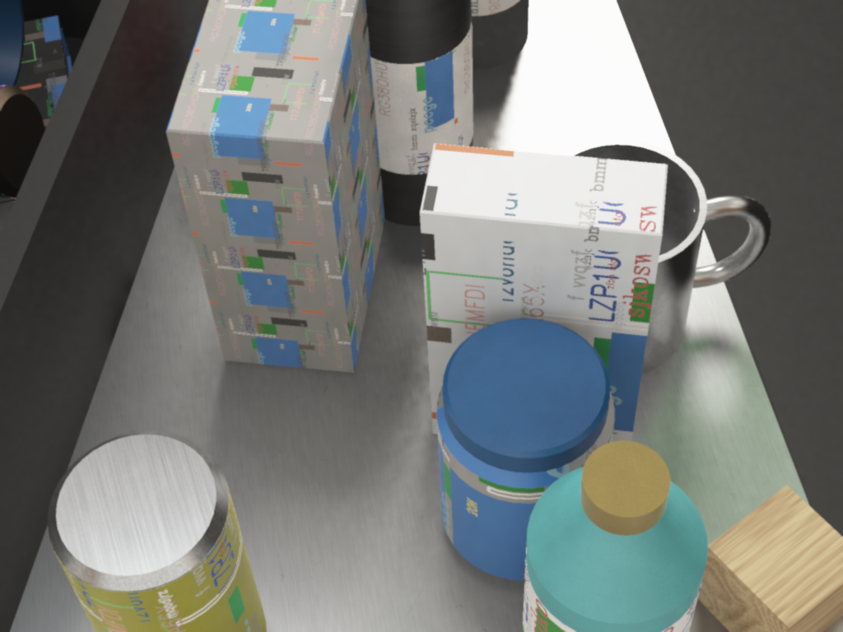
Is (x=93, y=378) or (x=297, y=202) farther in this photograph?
(x=93, y=378)

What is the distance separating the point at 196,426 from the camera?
0.697 metres

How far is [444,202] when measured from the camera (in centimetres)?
56.2

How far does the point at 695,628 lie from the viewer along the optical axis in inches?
24.72

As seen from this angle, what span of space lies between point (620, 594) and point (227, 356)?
0.882 ft

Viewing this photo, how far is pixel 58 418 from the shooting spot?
26.29 inches

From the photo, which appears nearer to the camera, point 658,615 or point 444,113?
point 658,615

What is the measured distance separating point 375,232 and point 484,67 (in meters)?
0.145

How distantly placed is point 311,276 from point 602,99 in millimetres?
241

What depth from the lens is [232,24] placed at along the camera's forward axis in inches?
24.54

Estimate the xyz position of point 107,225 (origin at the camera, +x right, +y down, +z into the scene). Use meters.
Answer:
(-0.149, -0.043, 0.702)

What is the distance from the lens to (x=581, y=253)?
0.566 m

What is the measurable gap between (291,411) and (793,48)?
1.470 ft

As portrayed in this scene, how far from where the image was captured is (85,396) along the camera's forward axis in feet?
2.292

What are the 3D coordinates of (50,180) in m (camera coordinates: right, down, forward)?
(-0.159, -0.058, 0.632)

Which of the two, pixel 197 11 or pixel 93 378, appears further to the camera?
pixel 197 11

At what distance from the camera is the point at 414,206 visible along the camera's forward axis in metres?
0.752
